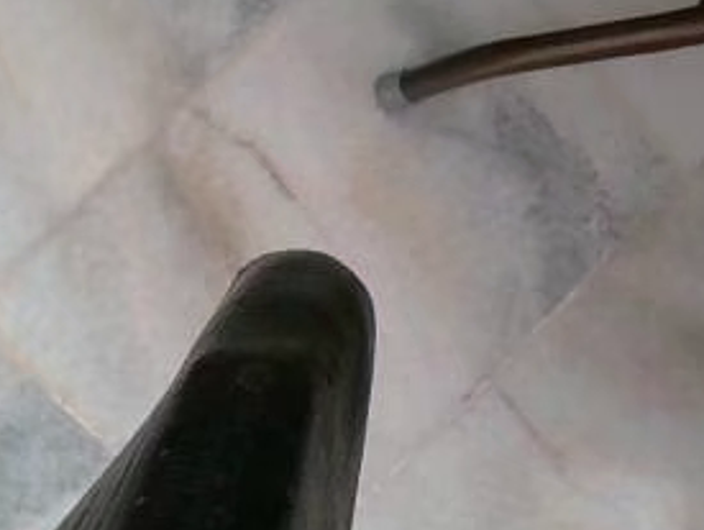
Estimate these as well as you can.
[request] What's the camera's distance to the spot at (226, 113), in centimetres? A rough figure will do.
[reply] It's roughly 71 cm from the lens.
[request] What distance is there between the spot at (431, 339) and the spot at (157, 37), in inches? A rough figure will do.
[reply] Straight line: 11 in.
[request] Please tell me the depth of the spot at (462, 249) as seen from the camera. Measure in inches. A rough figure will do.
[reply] About 27 in.
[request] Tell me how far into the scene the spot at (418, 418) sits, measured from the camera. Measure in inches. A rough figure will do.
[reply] Somewhere near 26 in.
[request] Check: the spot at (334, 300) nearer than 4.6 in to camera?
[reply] Yes
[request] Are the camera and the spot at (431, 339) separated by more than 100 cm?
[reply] No
